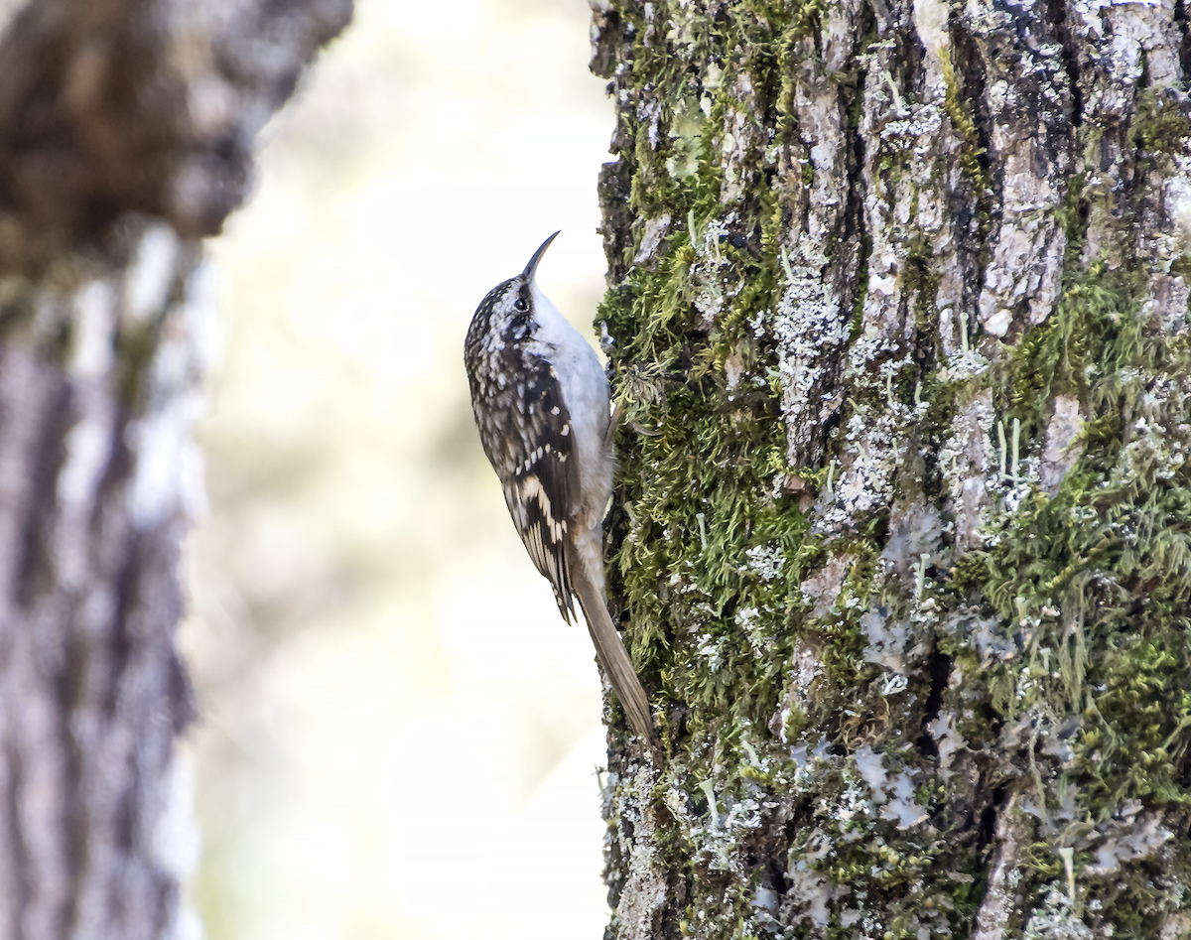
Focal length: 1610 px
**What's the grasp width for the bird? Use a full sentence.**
The physical width of the bird comes out to 0.028 m.

